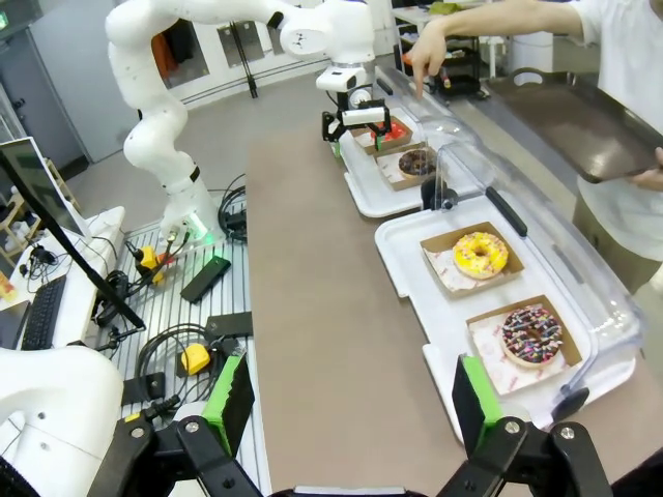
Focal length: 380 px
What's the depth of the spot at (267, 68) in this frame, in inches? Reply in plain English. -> From where the picture was taken, the spot at (267, 68) is about 153.6in away.
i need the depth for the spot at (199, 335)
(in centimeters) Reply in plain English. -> Relative to the camera, the spot at (199, 335) sits at a depth of 81.9cm.
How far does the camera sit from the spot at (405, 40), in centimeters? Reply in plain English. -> The camera sees the spot at (405, 40) at a depth of 306.7cm.
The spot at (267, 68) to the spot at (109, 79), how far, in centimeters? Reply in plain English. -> The real-world distance between the spot at (267, 68) and the spot at (109, 79) is approximately 183.3cm.
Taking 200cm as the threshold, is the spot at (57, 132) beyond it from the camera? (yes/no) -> yes
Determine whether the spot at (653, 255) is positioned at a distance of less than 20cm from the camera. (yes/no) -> no
